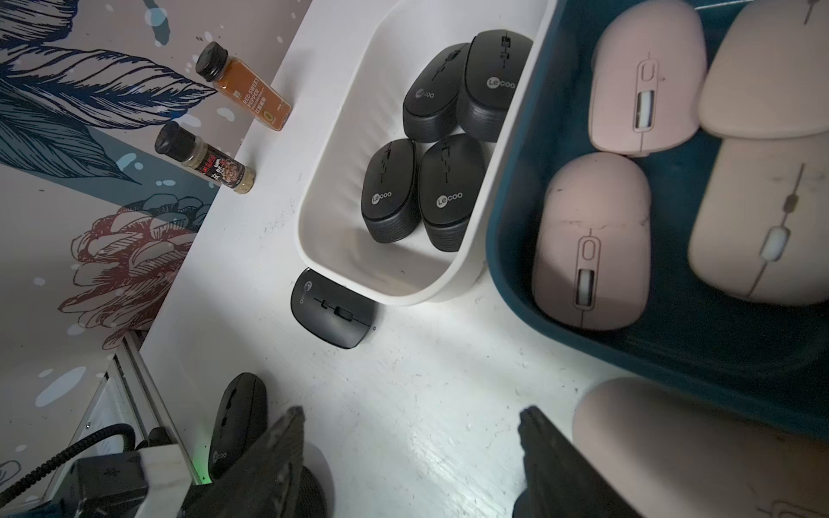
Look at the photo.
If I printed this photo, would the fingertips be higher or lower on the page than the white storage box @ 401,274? lower
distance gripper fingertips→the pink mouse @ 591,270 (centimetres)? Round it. about 13 cm
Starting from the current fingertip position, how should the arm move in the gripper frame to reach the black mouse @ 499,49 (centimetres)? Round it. 7 cm to the right / 12 cm up / 21 cm forward
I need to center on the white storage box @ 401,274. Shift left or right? left
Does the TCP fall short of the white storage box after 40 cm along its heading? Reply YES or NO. NO
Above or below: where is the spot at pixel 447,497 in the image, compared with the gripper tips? below
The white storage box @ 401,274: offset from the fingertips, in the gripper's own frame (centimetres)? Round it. 1 cm to the left / 4 cm down / 16 cm forward
